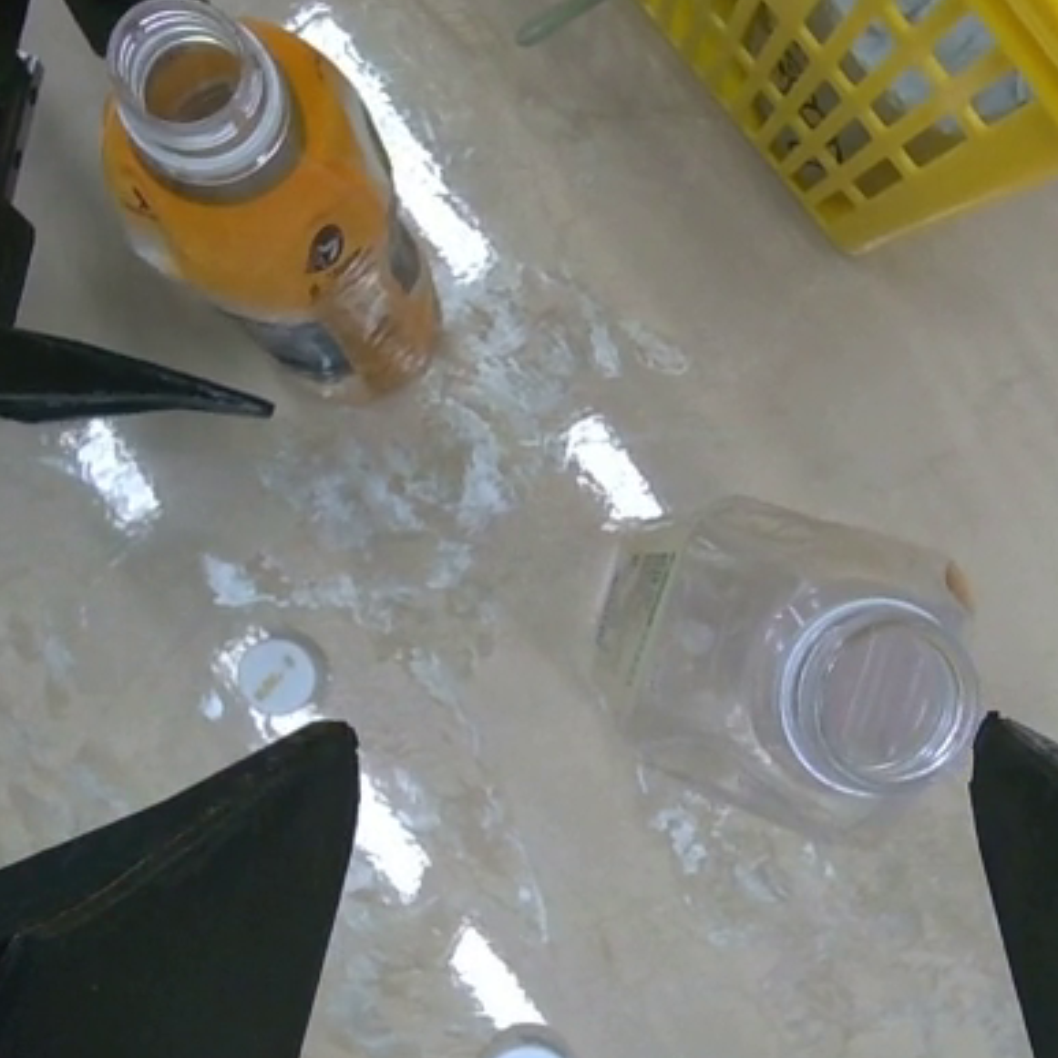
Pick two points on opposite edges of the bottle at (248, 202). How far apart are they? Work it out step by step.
Actual size ~ 6.0 cm
Endpoints: (136, 248), (382, 149)
Size in the image = sqrt((382 - 136)**2 + (248 - 149)**2) = 265 px
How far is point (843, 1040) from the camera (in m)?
0.456
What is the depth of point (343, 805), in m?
0.142
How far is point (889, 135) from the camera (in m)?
0.314
